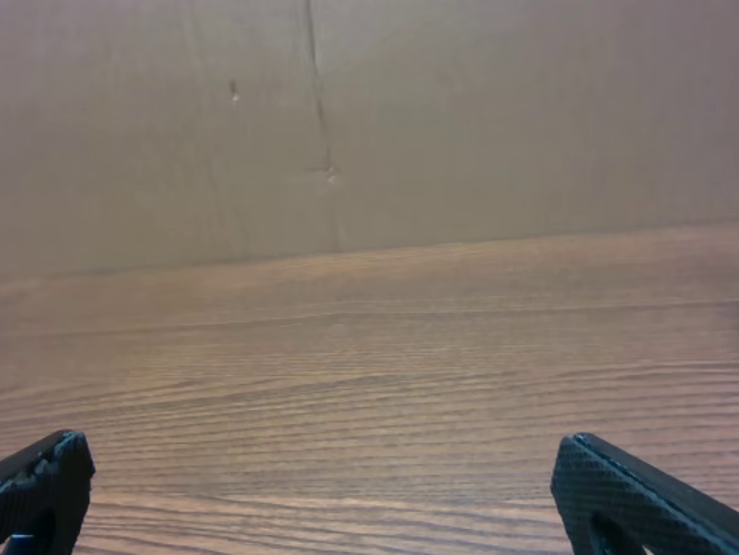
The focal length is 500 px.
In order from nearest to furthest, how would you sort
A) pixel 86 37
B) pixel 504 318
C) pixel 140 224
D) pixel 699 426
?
pixel 699 426 → pixel 504 318 → pixel 86 37 → pixel 140 224

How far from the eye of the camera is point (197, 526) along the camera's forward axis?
29.6 cm

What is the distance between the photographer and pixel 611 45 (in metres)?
0.539

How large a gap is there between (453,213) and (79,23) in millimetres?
494

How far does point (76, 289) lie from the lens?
641 mm

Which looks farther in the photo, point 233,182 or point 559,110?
point 233,182

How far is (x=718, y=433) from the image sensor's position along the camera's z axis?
0.328 metres

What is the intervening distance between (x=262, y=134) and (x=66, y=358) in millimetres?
331

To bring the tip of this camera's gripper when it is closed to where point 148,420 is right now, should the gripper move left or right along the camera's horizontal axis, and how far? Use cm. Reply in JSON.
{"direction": "left", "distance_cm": 16.9}

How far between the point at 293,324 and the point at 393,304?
0.103 metres

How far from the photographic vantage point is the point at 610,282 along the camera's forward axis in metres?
0.504

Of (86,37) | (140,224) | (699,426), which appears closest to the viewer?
(699,426)

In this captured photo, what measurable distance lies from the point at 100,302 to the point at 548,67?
58.5cm

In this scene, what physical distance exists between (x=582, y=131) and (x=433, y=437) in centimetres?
40.1

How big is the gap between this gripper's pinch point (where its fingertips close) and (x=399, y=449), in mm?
259

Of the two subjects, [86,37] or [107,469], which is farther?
[86,37]

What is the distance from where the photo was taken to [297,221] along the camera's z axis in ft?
2.080

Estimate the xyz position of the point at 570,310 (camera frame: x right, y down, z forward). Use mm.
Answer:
(180, 30, 470)

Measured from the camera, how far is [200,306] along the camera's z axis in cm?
55.4

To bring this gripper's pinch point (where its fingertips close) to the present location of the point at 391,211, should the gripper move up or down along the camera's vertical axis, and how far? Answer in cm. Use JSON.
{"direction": "up", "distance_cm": 11.5}

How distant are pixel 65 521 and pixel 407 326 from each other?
40.2 centimetres

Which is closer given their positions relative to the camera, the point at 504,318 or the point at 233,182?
the point at 504,318

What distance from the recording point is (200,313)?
539mm

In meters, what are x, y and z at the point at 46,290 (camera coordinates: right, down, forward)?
(-0.444, 0.018, 0.646)

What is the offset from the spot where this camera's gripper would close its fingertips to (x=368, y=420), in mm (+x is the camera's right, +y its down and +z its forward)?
(8, 70, 273)

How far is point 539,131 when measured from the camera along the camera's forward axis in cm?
57.5

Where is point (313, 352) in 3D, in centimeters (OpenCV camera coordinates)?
(-5.2, 6.8, 45.2)
